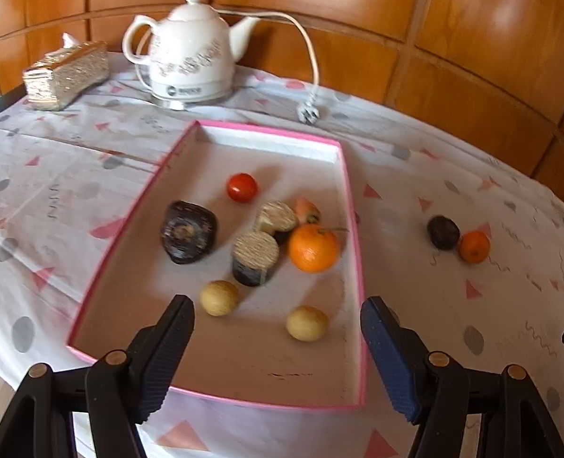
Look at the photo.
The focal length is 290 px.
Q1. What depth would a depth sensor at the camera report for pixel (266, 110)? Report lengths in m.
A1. 0.441 m

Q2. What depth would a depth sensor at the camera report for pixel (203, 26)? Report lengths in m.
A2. 0.348 m

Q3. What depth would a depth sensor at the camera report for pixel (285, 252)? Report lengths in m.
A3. 0.246 m

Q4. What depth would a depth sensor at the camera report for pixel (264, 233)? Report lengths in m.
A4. 0.221 m

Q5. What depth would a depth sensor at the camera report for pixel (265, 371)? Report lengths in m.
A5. 0.176 m

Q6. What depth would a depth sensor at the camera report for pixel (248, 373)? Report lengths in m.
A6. 0.173 m

